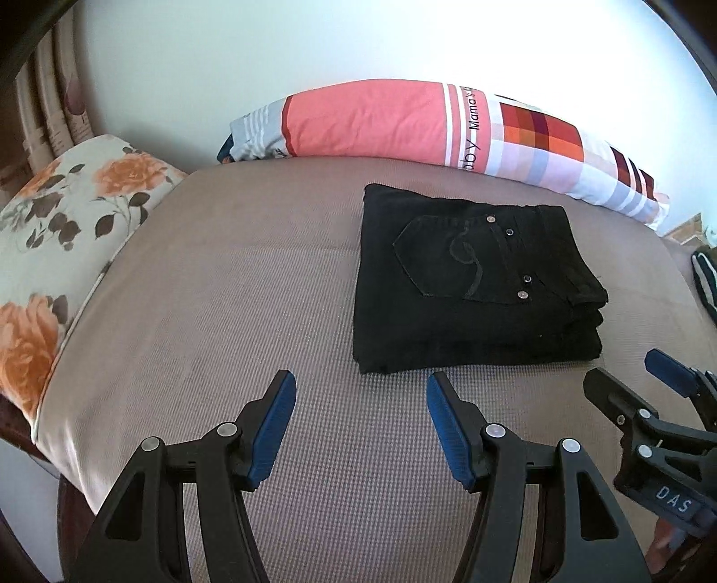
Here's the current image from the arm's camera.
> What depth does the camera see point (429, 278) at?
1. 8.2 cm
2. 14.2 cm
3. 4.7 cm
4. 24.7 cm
4
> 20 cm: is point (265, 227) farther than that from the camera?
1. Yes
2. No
1
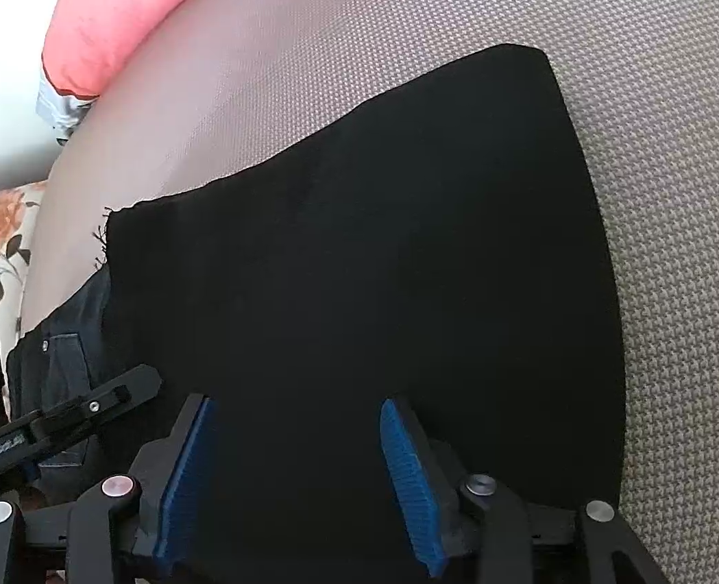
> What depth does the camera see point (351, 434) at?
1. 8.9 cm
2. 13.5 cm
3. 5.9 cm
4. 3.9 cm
2
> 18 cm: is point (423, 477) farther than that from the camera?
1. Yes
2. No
2
